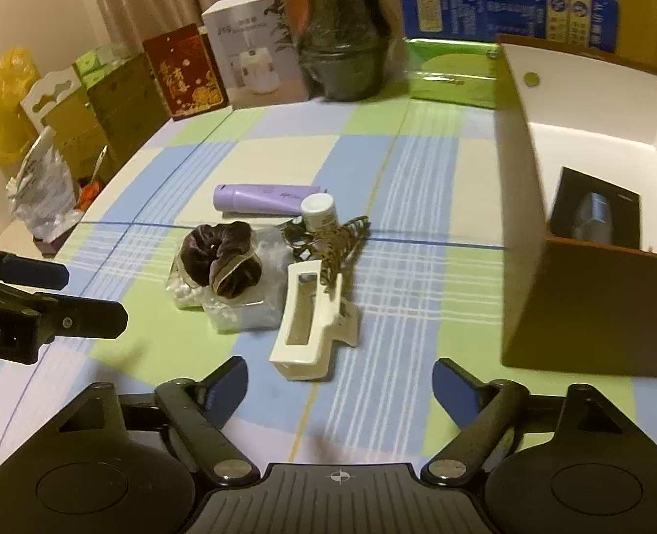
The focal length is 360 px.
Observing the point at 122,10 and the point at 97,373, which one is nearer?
the point at 97,373

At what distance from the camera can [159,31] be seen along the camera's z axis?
1.359m

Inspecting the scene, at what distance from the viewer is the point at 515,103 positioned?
220 millimetres

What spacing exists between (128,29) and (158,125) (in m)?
0.732

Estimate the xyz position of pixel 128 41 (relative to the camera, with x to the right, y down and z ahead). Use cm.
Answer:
(-102.1, -115.4, 140.8)

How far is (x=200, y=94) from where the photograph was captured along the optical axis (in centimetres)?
54.7

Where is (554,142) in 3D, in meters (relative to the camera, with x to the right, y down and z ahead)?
(0.267, -0.150, 0.360)

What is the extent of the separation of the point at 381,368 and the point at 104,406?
0.187 meters

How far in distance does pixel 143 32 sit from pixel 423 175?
180.2cm

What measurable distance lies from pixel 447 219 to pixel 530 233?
14.6 centimetres

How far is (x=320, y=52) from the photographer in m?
0.438

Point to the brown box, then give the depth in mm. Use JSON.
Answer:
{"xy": [634, 211], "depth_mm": 216}

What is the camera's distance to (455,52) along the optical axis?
0.390m

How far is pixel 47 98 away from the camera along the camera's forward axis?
1.004m

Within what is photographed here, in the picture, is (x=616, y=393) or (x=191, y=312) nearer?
(x=616, y=393)

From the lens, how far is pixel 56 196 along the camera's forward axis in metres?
0.910

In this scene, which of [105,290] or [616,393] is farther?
[105,290]

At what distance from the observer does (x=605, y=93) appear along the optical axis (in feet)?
1.032
